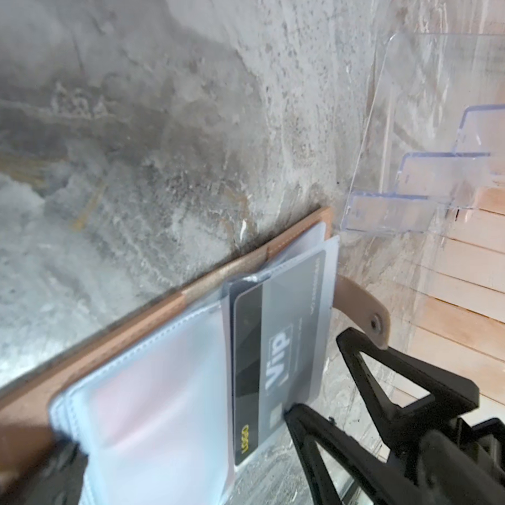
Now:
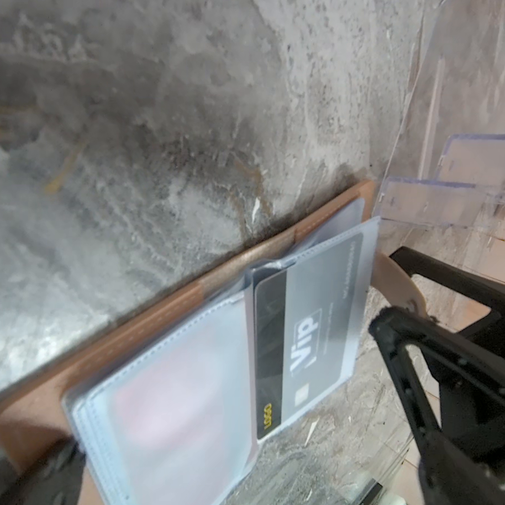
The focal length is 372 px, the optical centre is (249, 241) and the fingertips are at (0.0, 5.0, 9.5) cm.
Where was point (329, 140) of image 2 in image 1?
[302, 163]
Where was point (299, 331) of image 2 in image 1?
[273, 347]
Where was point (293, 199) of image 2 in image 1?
[273, 218]
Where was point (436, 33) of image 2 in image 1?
[387, 65]
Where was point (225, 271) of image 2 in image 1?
[205, 283]
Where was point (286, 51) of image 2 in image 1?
[265, 91]
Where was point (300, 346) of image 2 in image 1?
[274, 363]
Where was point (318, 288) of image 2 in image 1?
[289, 303]
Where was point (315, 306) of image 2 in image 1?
[287, 321]
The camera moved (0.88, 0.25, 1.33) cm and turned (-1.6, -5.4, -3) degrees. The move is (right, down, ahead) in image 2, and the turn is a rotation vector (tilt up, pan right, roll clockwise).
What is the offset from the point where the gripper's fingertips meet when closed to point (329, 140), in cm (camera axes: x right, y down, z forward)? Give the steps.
In image 1: (302, 163)
Lens distortion: small
Without the rotation = (302, 163) rotated by (1.6, 5.4, 3) degrees = (343, 154)
Disparity in x = 343 - 329 = 14 px
Pixels from centre = 343 - 249 = 94 px
Depth = (focal length * move right - pixels from centre * move ahead) / disparity = (372 * 0.88 - 94 * 1.33) / 14 = (327.36 - 125.02) / 14 = 202.34 / 14 = 14.5 cm
Right of the camera ~ 3.1 cm
Down from the camera ~ -3.7 cm
Offset = (right, down, depth) - fingertips = (3.1, -3.7, 14.5) - (0.0, 5.0, 9.5) = (3.1, -8.7, 5.0) cm
Would the fingertips close on that exact spot? no
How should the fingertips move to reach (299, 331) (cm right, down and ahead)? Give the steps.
In image 1: (273, 347)
Lens distortion: small
Without the rotation = (273, 347) rotated by (1.6, 5.4, 3) degrees = (303, 339)
Disparity in y = 339 - 331 = 8 px, too small to triangulate
Depth by eye ~ 16.3 cm
Right of the camera ~ 2.2 cm
Down from the camera ~ 3.7 cm
Offset = (right, down, depth) - fingertips = (2.2, 3.7, 16.3) - (0.0, 5.0, 9.5) = (2.2, -1.3, 6.8) cm
Would the fingertips close on that exact spot? no
